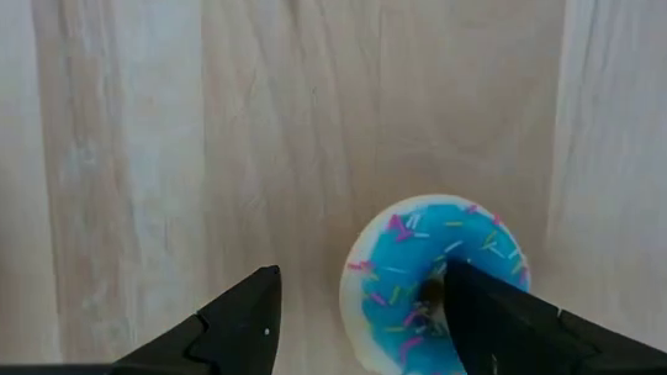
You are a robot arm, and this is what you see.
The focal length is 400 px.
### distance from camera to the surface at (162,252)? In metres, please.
roughly 0.126m

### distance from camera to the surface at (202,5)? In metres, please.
roughly 0.117m

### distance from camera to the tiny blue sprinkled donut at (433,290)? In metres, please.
roughly 0.106m

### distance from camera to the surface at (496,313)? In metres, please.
roughly 0.080m

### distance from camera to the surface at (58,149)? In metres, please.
roughly 0.122m

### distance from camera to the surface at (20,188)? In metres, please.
roughly 0.124m

